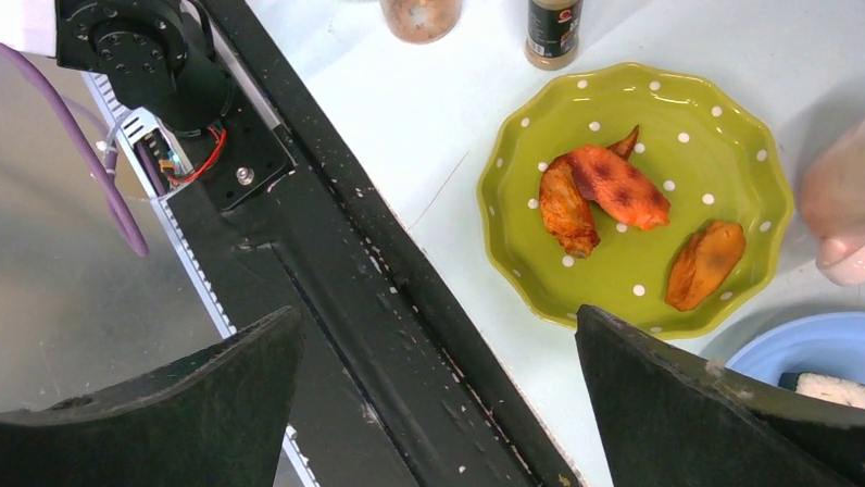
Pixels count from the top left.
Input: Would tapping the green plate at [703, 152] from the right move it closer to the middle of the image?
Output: yes
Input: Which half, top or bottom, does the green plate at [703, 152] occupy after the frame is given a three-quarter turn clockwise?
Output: top
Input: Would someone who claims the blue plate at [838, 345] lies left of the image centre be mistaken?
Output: yes
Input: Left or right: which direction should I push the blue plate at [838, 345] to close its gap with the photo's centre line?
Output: left
